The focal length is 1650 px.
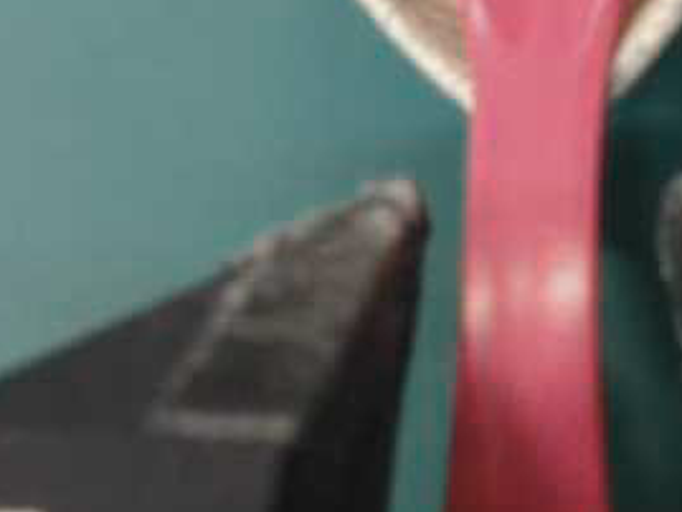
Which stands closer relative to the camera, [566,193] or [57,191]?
[566,193]

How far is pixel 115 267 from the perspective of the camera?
0.201m

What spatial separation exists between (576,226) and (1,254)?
0.074 metres

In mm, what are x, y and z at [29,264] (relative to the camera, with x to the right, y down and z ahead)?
(-38, 1, 203)

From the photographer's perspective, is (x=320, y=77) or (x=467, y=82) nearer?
(x=467, y=82)

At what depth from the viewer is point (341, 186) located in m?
0.200

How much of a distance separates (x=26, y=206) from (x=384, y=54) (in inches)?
1.89

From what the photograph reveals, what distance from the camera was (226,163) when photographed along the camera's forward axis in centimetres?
20.4

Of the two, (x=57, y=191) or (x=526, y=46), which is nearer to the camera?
(x=526, y=46)

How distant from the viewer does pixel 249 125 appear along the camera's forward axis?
0.674 ft

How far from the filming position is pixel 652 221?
0.629 ft

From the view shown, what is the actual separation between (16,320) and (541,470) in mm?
70

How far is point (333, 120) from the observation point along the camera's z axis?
0.669 ft

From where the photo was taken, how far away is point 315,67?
0.679 feet

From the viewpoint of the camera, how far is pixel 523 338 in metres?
0.169

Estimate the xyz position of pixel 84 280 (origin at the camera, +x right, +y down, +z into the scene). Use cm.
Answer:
(-3.1, 0.3, 20.1)

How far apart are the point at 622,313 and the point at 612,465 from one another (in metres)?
0.018
